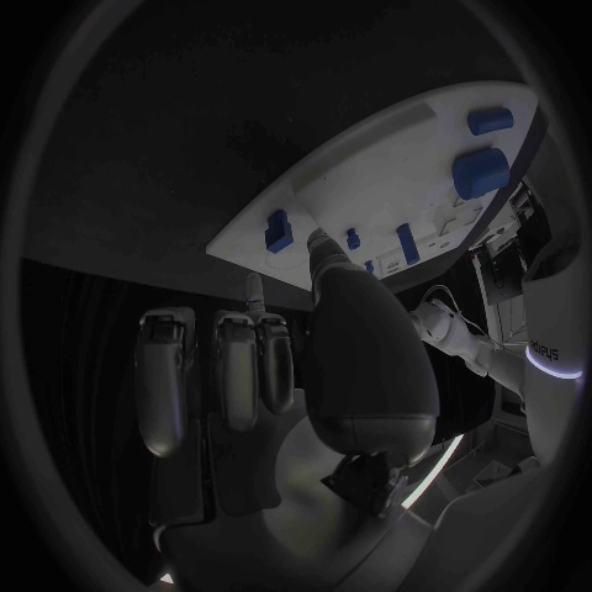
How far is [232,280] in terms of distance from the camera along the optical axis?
0.257 metres

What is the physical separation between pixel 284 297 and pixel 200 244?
241 millimetres

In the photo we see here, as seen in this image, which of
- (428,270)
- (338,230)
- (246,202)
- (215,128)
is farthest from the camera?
(428,270)

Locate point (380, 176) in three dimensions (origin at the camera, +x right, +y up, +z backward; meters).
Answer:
(0.067, 0.071, -0.102)

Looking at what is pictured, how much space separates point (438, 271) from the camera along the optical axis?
0.501 m

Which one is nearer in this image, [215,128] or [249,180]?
[215,128]

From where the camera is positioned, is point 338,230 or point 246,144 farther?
point 338,230

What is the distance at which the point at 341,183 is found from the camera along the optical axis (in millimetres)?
106

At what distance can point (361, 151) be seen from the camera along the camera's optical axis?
0.084 metres

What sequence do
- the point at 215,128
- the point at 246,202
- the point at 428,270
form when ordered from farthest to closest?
the point at 428,270
the point at 246,202
the point at 215,128

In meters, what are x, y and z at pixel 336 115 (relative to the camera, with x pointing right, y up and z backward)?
(0.028, 0.092, -0.079)

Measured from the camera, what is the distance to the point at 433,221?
7.31 inches

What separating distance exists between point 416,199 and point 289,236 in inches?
5.11

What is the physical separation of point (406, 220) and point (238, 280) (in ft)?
0.810

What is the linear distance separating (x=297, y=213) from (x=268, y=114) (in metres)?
0.080

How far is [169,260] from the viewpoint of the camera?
0.566ft

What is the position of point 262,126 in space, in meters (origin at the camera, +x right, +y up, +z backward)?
(-0.018, 0.084, -0.081)

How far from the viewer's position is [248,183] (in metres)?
0.117

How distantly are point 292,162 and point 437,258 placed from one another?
472mm

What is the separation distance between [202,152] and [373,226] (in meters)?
0.166

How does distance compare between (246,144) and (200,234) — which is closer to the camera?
(246,144)

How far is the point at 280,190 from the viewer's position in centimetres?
12.2

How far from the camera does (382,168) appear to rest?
0.095m
